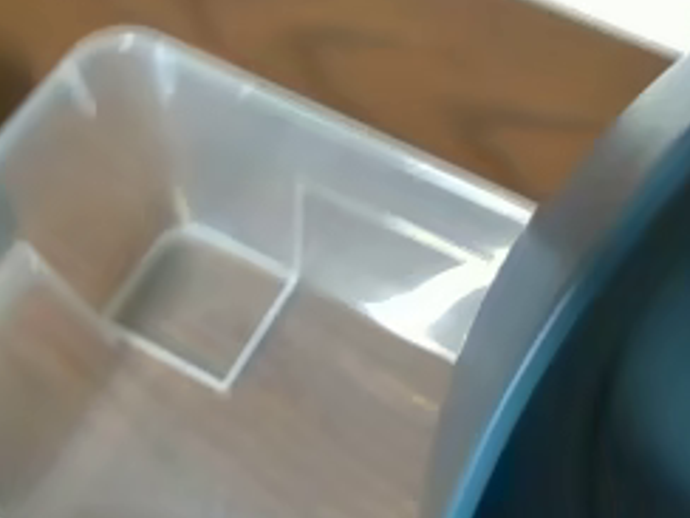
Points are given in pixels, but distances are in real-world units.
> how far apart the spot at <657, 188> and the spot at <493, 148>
Approximately 45.2 cm.
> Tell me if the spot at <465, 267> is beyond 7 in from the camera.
yep
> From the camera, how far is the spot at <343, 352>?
The depth is 45.7 cm.
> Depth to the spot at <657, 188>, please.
Maybe 6.6 cm.
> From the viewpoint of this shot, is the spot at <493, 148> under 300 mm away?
nope
